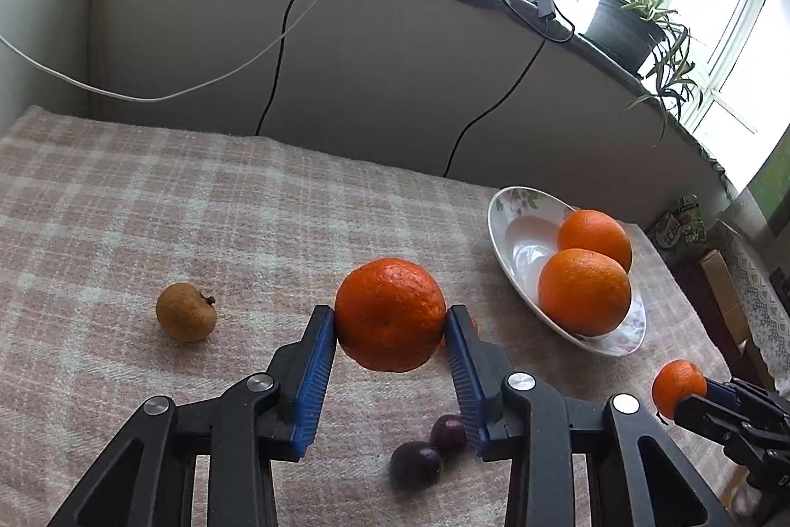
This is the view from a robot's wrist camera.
Operator: To separate the big orange at (x=585, y=229) from the large orange at (x=389, y=310) by inserting the gripper between them, on which side of the large orange at (x=389, y=310) does it enter in the image, left or right?
Robot: right
Operator: Ranking the objects by how close they appear to the image's bottom edge, closest first, does the big orange at (x=585, y=229) rank above the small brown fruit at (x=187, y=315)?
Robot: no
Operator: Would cropping away the left half of the photo leave the big orange at (x=585, y=229) in it?
Robot: yes
Operator: Would pushing the small brown fruit at (x=187, y=315) away from the large orange at (x=389, y=310) send it rightward in this image?
Robot: no
Operator: To make 'the large orange at (x=389, y=310) is ___ the camera than the big orange at (x=585, y=229)' false, which would you put in the blank, closer to or farther from?
Robot: farther from
Operator: Under the convention that brightness falls off with distance from the lens in a depth image, which object shows up more dimly, the big orange at (x=585, y=229) or the large orange at (x=389, y=310)?
Robot: the big orange
